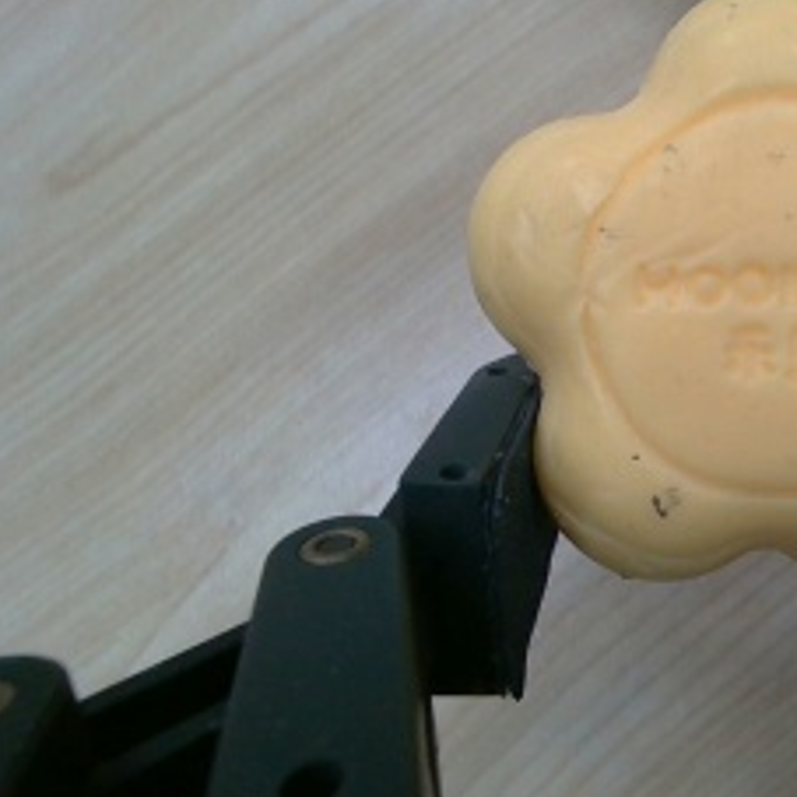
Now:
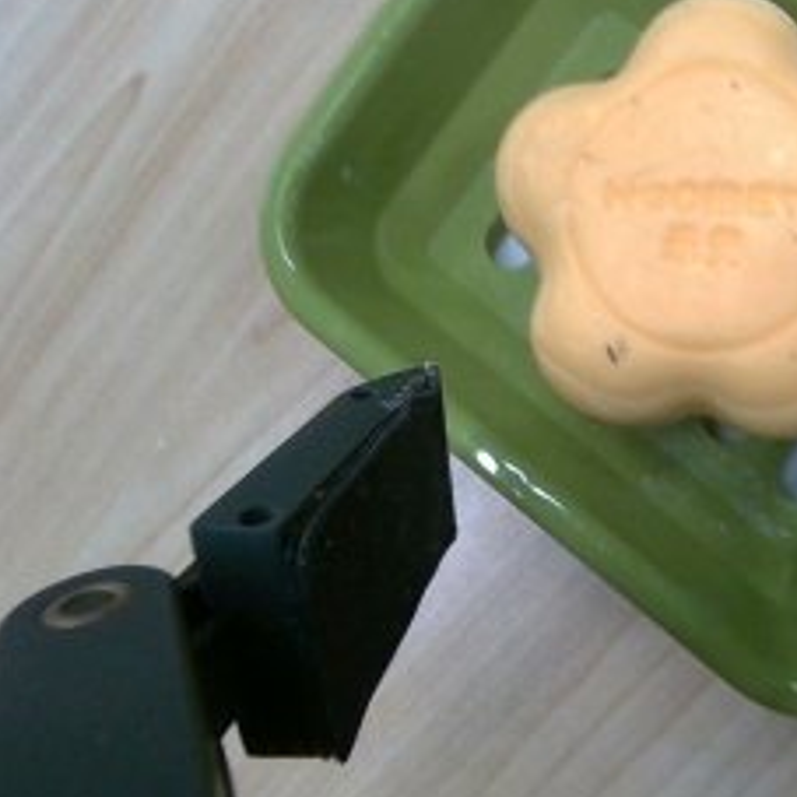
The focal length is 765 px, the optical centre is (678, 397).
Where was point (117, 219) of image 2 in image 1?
out of view
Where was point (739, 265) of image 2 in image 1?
moved
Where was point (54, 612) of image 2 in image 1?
on the gripper
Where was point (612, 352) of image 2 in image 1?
moved
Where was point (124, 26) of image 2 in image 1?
out of view
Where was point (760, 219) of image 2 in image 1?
moved
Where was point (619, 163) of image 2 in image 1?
moved
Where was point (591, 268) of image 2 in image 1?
moved
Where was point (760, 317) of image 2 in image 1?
moved
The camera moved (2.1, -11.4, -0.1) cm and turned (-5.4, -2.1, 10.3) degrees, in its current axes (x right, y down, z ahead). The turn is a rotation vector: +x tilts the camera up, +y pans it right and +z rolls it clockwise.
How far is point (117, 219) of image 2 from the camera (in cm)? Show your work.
In image 1: out of view, so can't triangulate
Depth ≈ 16.4 cm
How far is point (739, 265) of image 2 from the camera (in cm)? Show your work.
In image 1: it moved, so can't triangulate
Depth ≈ 10.0 cm
